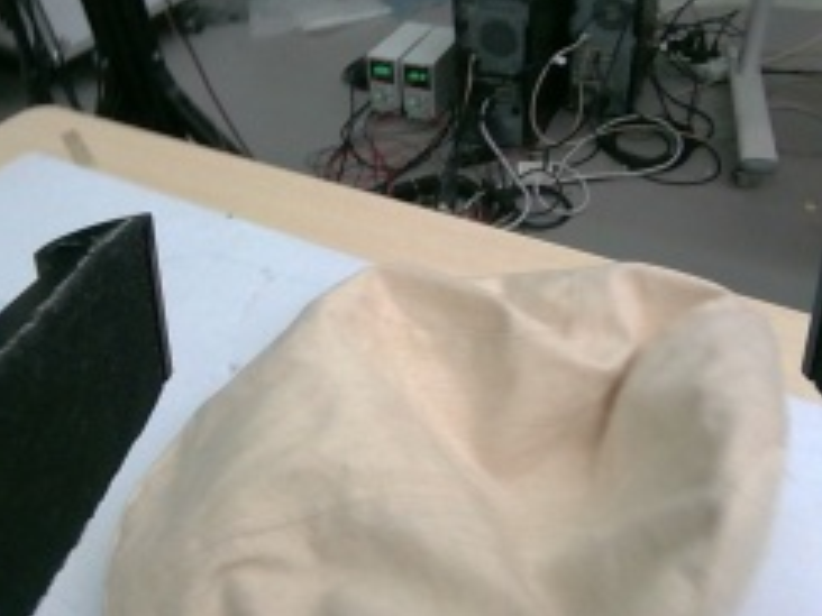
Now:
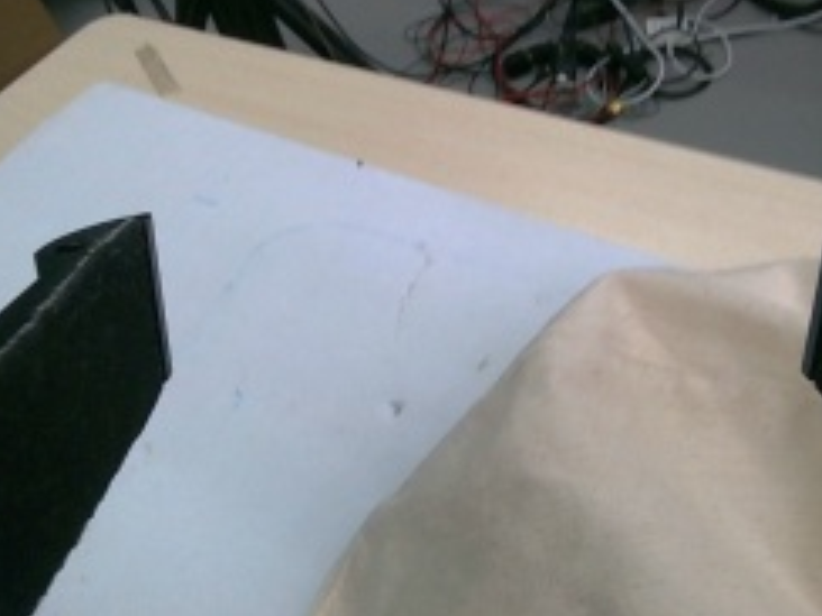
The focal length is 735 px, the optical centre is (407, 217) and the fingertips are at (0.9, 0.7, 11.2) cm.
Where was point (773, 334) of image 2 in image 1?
[467, 302]
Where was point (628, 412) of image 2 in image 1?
[371, 344]
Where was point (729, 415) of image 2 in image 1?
[438, 352]
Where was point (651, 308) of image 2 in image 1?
[398, 288]
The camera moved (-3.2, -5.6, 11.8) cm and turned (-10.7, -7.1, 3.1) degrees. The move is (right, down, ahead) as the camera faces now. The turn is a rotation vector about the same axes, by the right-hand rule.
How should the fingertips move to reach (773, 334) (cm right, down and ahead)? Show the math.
Match in image 1: (467, 302)
Lens distortion: small
Corrected for the turn = (467, 302) rotated by (10.7, 7.1, -3.1) degrees = (561, 159)
Shift in x = 561 - 773 = -212 px
Pixels from centre = 561 - 407 = 154 px
Depth = (focal length × move right - pixels from centre × move ahead) / shift = (735 × (-3.2) - 154 × 11.8) / (-212) = (-2352 - 1817.2) / (-212) = -4169.2 / (-212) = 19.7 cm
Right of the camera = (x - centre x) × depth / focal length = (773 - 407) × 19.7 / 735 = 9.8 cm
Down from the camera = (y - centre y) × depth / focal length = (334 - 217) × 19.7 / 735 = 3.1 cm
Offset = (right, down, depth) - fingertips = (9.8, 3.1, 19.7) - (0.9, 0.7, 11.2) = (8.9, 2.4, 8.5) cm
Is that point where the fingertips would close? no
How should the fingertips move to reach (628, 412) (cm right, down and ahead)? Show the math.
Match in image 1: (371, 344)
Lens distortion: small
Corrected for the turn = (371, 344) rotated by (10.7, 7.1, -3.1) degrees = (465, 205)
Shift in y = 205 - 412 = -207 px
Pixels from centre = 205 - 217 = -12 px
Depth = (focal length × move down - pixels from centre × move ahead) / shift = (735 × (-5.6) - (-12) × 11.8) / (-207) = (-4116 - (-141.6)) / (-207) = -3974.4 / (-207) = 19.2 cm
Right of the camera = (x - centre x) × depth / focal length = (628 - 407) × 19.2 / 735 = 5.8 cm
Down from the camera = (y - centre y) × depth / focal length = (412 - 217) × 19.2 / 735 = 5.1 cm
Offset = (right, down, depth) - fingertips = (5.8, 5.1, 19.2) - (0.9, 0.7, 11.2) = (4.9, 4.4, 8.0) cm
Is that point where the fingertips would close? no
